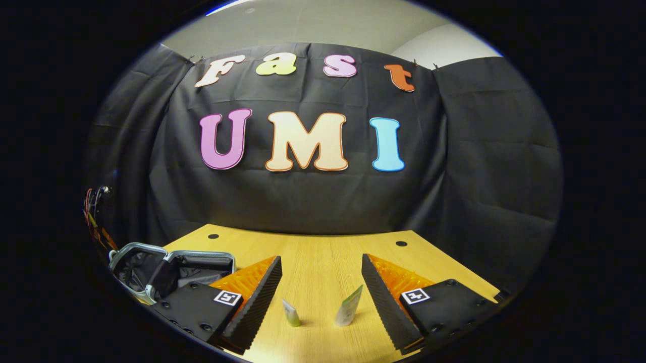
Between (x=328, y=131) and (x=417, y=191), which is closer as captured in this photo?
(x=328, y=131)

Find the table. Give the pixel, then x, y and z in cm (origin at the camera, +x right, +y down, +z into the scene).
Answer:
[323, 247], at (-0.5, 29.0, 64.6)

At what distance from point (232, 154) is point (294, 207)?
394mm

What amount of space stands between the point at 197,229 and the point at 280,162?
1.910 ft

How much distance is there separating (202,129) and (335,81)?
2.461 ft

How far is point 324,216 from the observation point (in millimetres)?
733

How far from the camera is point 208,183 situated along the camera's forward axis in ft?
2.116

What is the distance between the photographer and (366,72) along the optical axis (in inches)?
28.06

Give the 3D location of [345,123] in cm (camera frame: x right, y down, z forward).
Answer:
(10.0, -33.8, 71.7)

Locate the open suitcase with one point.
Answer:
(171,272)

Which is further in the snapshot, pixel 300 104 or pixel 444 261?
pixel 300 104

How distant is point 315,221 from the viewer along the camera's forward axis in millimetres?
734

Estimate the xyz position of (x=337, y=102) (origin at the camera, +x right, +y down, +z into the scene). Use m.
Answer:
(0.065, -0.473, 0.709)

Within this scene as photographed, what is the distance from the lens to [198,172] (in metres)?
0.632

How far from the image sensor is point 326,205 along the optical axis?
725 millimetres

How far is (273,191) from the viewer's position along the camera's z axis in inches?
26.91

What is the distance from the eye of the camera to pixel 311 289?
380mm

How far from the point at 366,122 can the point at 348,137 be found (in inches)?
5.54
